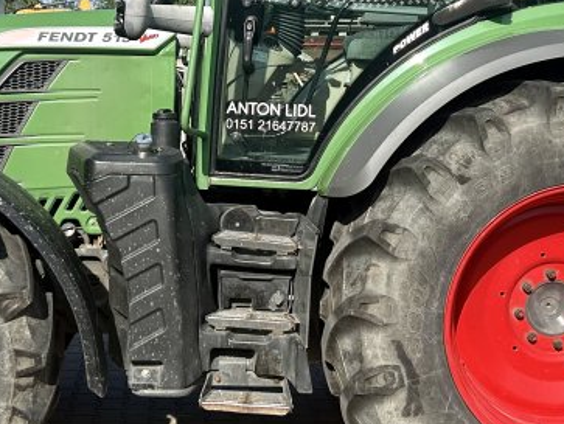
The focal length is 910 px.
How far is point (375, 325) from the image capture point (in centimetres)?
291

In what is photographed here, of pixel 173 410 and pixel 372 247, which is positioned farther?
pixel 173 410

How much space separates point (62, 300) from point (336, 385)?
3.20ft

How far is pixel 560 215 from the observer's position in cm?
324

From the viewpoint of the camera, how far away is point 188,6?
329 centimetres

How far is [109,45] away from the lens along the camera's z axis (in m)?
3.58

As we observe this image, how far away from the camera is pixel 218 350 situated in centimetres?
313

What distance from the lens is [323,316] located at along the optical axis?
3085 mm

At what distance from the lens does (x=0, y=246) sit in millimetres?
2925

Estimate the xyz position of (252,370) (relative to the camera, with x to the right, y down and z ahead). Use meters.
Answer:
(-0.10, 0.54, 3.13)

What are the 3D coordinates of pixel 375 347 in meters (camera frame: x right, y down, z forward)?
(0.29, 0.42, 2.91)

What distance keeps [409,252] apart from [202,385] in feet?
2.79

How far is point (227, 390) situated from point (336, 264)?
572mm

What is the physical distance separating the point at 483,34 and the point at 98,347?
5.59 ft

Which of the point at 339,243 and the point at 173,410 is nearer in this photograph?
the point at 339,243

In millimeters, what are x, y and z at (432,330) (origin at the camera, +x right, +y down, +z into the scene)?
(478, 373, 2950)

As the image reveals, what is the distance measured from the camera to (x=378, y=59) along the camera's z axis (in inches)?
127

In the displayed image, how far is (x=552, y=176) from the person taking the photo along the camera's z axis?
2971mm

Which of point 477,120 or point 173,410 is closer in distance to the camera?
point 477,120

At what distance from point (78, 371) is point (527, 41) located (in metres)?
3.05

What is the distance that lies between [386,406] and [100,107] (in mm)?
1629
